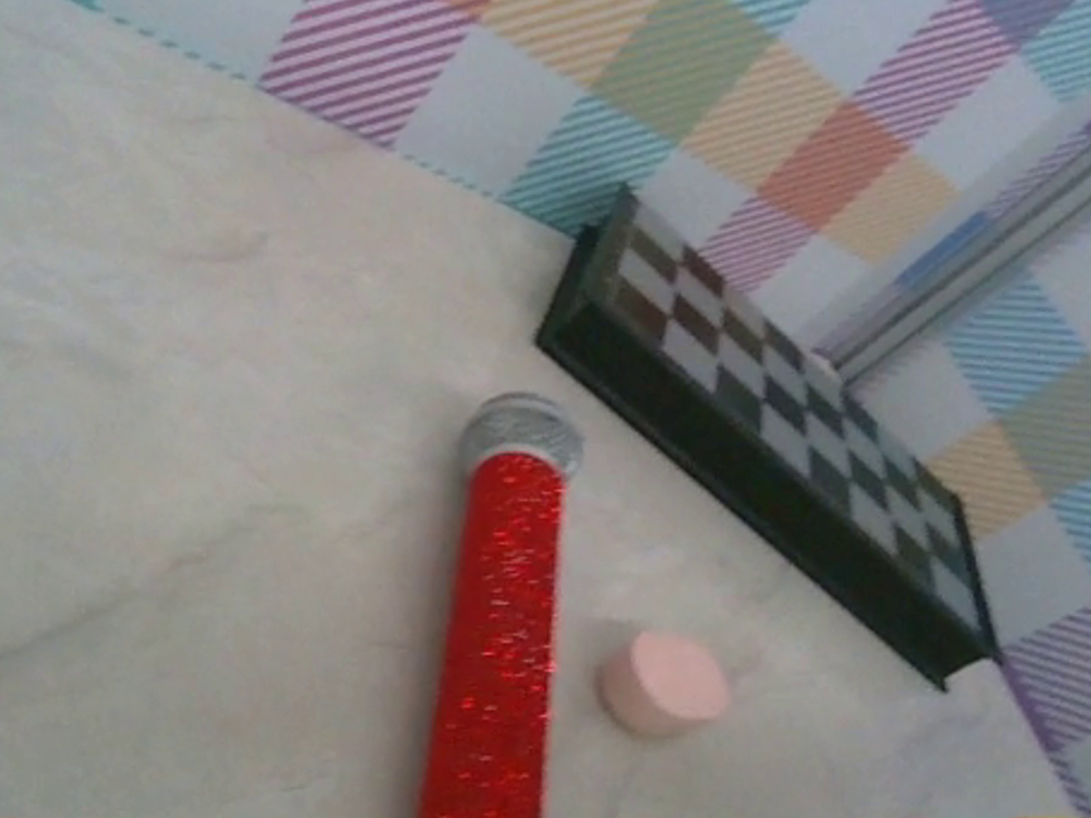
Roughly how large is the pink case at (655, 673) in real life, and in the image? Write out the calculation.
True size ≈ 4.3 cm
Endpoints: (636, 634), (684, 731)
Apparent size = sqrt((684 - 636)^2 + (731 - 634)^2) = 108 px
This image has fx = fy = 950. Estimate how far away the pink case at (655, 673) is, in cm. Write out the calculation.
Depth = focal length * true size / apparent size = 950 * 4.3 / 108 = 37.8 cm
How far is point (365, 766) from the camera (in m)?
0.301
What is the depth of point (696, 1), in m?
0.542
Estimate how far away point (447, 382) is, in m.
0.449
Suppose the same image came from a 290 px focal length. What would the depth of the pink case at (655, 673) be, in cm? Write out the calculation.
Depth = focal length * true size / apparent size = 290 * 4.3 / 108 = 11.5 cm
